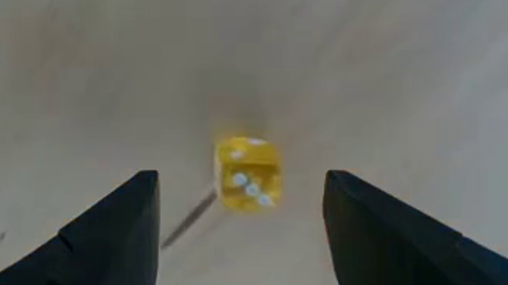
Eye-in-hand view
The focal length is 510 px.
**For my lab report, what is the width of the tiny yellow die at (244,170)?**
1.7cm

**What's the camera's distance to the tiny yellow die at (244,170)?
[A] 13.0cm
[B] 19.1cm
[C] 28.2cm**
[A]

